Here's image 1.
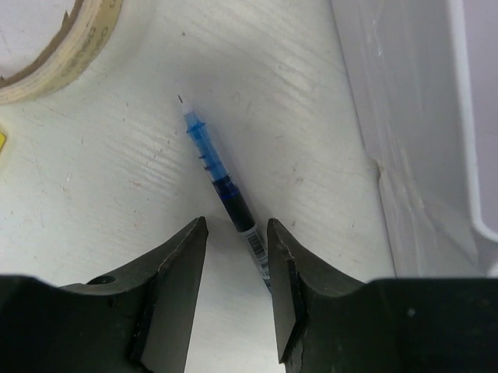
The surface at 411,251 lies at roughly 129 mm from the camera.
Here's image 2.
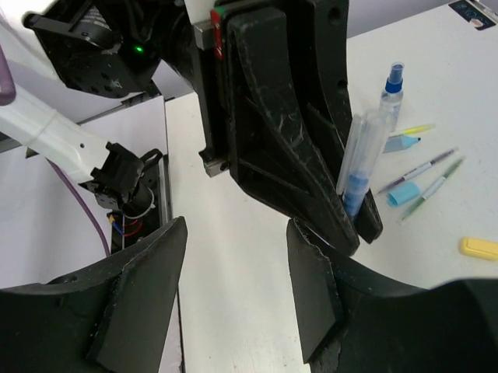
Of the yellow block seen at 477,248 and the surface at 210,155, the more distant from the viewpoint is the yellow block seen at 477,248.
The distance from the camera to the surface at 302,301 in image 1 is 57 mm.
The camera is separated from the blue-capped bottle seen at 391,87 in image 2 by 445 mm.
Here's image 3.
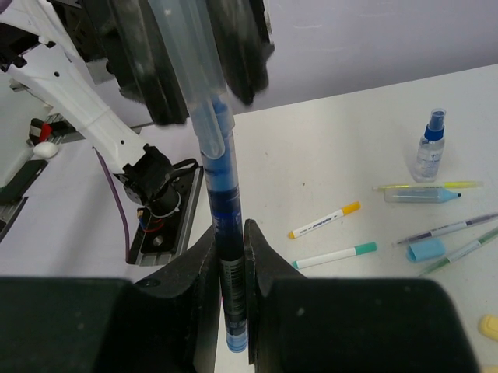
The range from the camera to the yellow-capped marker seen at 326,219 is 488 mm.
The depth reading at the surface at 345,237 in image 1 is 156 mm.
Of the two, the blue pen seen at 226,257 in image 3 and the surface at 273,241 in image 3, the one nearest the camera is the blue pen seen at 226,257 in image 3.
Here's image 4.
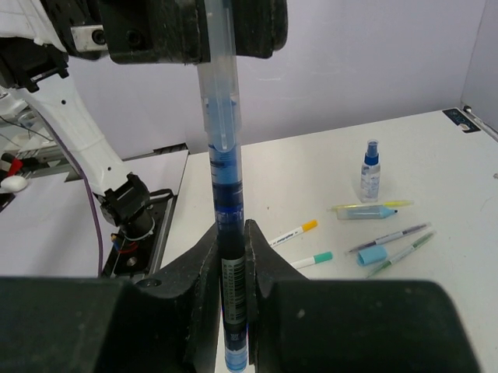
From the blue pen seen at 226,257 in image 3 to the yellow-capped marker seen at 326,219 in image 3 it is 407 mm.
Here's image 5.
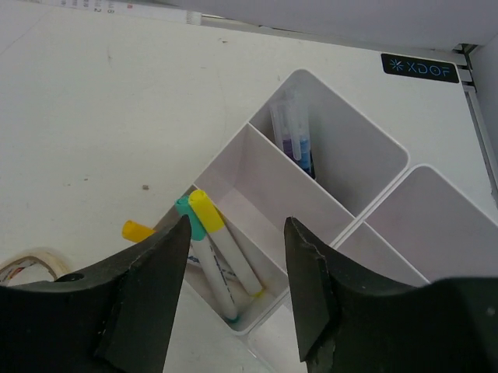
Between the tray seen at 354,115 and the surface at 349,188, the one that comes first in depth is the tray seen at 354,115.
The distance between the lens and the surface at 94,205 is 280 mm.
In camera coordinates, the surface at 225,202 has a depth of 295 mm.
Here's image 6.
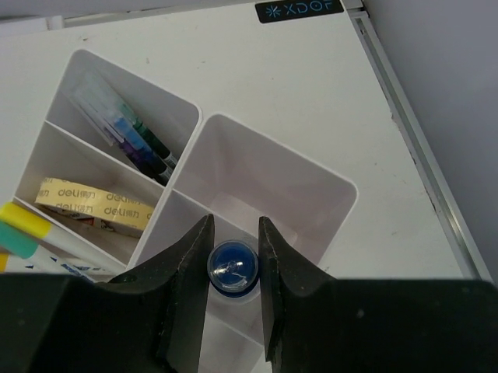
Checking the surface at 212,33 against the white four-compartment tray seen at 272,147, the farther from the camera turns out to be the surface at 212,33.
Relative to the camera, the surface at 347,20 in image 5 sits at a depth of 407 mm.
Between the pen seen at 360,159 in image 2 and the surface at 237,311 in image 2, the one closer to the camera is the pen seen at 360,159 in image 2.
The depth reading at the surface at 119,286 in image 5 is 74 mm.
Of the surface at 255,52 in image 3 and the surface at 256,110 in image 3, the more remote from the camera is the surface at 256,110 in image 3.
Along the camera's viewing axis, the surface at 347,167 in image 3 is 549 mm out.
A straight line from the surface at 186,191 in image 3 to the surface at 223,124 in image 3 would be 552 mm long.
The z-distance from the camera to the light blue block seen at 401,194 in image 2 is 448 mm.
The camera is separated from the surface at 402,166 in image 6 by 316 mm.
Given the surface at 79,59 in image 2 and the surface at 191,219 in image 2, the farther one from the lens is the surface at 191,219 in image 2.
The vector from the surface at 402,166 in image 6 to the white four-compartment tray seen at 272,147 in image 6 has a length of 205 mm.
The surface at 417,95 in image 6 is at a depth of 367 mm.
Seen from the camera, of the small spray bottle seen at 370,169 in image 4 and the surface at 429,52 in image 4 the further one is the surface at 429,52 in image 4.
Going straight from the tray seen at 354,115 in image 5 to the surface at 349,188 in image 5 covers 67 mm.
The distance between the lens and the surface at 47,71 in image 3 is 391 mm.
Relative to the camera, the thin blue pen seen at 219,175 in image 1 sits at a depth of 135 mm.
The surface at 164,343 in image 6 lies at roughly 70 mm from the camera.
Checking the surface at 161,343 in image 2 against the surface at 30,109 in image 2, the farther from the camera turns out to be the surface at 30,109 in image 2.
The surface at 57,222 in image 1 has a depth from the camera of 146 mm.
